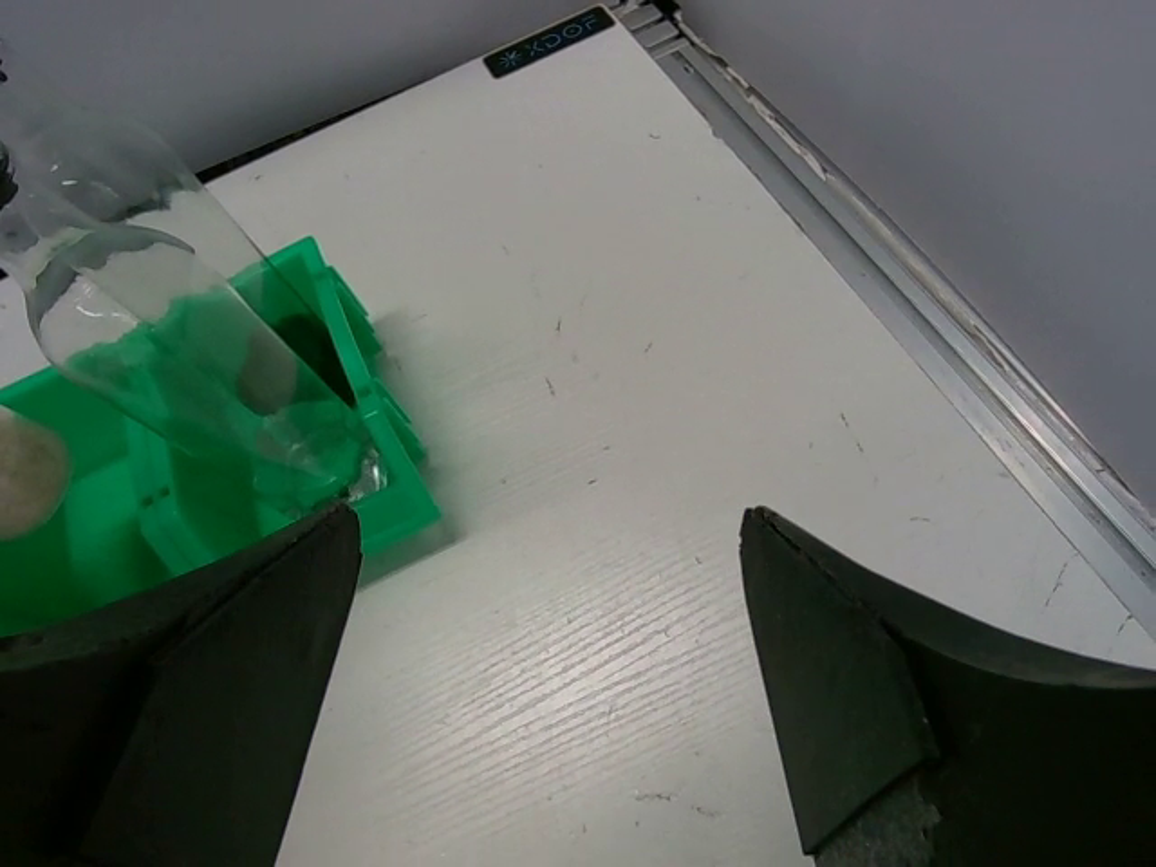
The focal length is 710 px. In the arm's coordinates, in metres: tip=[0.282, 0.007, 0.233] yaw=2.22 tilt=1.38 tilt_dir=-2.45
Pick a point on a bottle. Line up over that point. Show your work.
Bottle: at (130, 262)
Going straight down, the gripper lands at: (661, 690)
Error right in the picture: about -0.166 m
Error up in the picture: about 0.122 m
Picture right, in the arm's axes = (cos(yaw), sin(yaw)) = (cos(2.22), sin(2.22)) = (-0.605, 0.797)
Picture up, in the arm's axes = (-sin(yaw), cos(yaw)) = (-0.797, -0.605)
Move = error right * picture right + error up * picture up = -0.166 * (-0.605, 0.797) + 0.122 * (-0.797, -0.605) = (0.003, -0.206) m
Target = tip + move = (0.282, 0.007) + (0.003, -0.206) = (0.285, -0.199) m
Length of the move = sqrt(0.003^2 + (-0.206)^2) = 0.206 m
Lined up before moving (within 0.02 m)? 0.206 >= 0.02, so no
